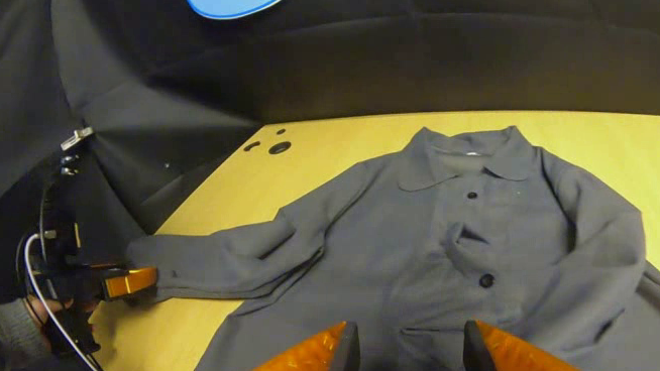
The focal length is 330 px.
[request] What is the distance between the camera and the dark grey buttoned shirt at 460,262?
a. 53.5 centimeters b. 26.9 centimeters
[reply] b
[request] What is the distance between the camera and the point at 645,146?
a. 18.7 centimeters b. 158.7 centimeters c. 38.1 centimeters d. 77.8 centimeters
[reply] c
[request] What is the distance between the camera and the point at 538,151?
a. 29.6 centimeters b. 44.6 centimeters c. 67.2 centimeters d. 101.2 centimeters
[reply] b
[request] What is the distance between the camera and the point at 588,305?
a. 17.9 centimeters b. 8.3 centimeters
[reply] a
